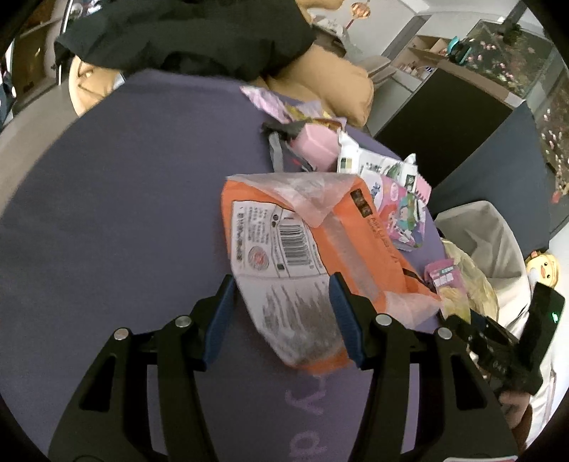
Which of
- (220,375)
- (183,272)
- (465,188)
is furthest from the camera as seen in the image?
(465,188)

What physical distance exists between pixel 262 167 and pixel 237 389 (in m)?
0.179

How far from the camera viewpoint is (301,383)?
0.106 metres

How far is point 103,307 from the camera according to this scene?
82 millimetres

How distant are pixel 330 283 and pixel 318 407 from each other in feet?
0.269

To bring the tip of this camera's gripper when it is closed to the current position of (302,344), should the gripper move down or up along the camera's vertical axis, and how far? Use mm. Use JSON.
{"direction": "down", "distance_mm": 25}

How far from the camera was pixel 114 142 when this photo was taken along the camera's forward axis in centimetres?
13.9

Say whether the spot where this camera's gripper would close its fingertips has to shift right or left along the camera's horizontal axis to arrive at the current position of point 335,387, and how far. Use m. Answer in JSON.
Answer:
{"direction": "right", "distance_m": 0.035}

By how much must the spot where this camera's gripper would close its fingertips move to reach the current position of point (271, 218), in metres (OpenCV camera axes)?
(-0.007, -0.040, 0.007)

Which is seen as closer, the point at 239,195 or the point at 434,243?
the point at 239,195

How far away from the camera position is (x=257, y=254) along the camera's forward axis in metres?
0.124

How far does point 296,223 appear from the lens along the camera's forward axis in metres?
0.140

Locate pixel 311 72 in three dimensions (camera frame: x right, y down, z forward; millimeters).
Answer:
(75, -393, 450)

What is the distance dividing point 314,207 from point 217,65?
283mm

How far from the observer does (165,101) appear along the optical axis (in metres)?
0.198

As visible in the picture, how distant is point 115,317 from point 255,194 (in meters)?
0.116

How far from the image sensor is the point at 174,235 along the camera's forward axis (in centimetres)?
12.6

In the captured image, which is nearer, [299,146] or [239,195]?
[239,195]

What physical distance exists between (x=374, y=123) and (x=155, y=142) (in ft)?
9.016

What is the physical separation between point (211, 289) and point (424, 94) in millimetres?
882

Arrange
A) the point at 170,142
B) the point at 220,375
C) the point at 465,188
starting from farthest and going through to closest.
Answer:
the point at 465,188
the point at 170,142
the point at 220,375

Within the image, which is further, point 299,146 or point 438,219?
point 438,219

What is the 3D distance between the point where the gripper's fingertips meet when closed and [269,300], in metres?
0.021

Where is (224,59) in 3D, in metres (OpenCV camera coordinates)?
(-0.088, -0.256, 0.252)

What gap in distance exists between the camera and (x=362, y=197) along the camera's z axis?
0.165 metres

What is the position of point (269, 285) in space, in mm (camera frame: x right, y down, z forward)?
(-7, 31, 115)

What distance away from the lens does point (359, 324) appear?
0.075 meters
